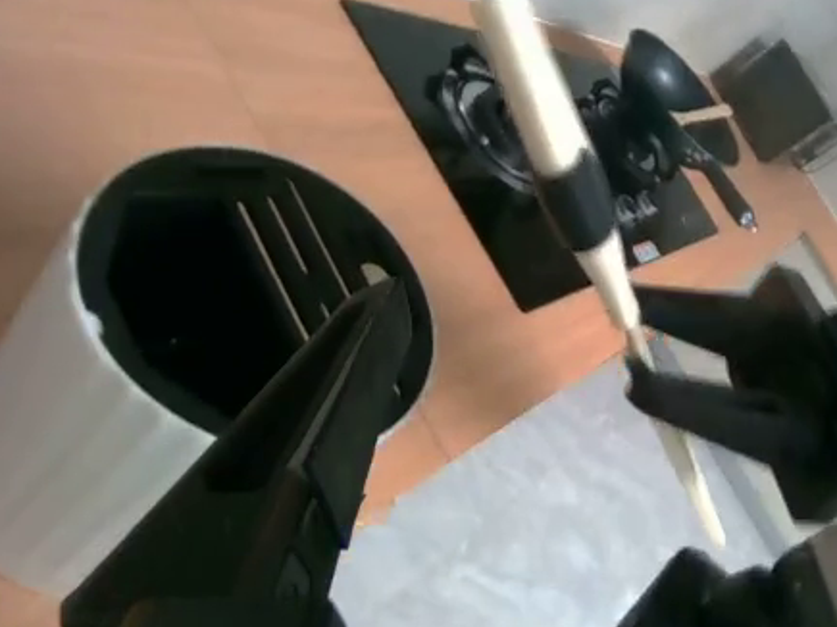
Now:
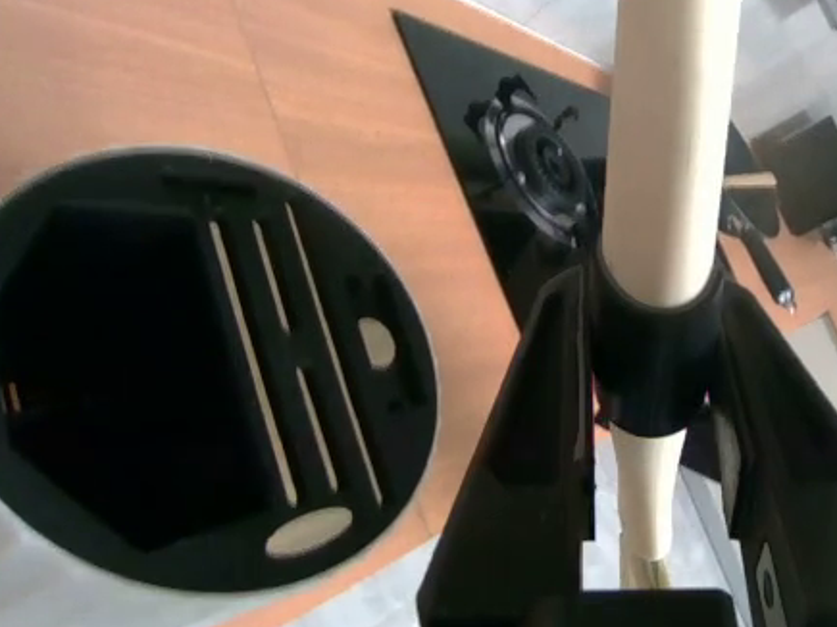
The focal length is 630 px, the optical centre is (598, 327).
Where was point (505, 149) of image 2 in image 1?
[465, 115]
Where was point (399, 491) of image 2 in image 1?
[410, 383]
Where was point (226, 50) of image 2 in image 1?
[198, 59]
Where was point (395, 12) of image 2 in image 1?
[344, 0]
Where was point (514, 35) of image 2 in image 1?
[460, 4]
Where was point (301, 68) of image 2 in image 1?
[267, 65]
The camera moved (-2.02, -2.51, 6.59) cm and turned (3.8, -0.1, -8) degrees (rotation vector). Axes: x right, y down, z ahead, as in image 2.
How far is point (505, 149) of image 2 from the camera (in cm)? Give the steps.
Match in image 1: (465, 115)
Lens distortion: small
Without the rotation = (465, 115) rotated by (-3.8, 0.1, 8) degrees = (496, 145)
Shift in x = 496 - 505 = -9 px, too small to triangulate
Estimated depth ~ 74.7 cm
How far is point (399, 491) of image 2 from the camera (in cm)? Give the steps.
Match in image 1: (410, 383)
Lens distortion: small
Without the rotation = (410, 383) rotated by (-3.8, 0.1, 8) degrees = (401, 398)
Shift in y = 398 - 491 = -93 px
Pixels from centre = 398 - 327 = 71 px
Depth = (focal length * move down - pixels from centre * move ahead) / shift = (630 * (-2.51) - 71 * 6.59) / (-93) = (-1581.3 - 467.89) / (-93) = -2049.19 / (-93) = 22.0 cm
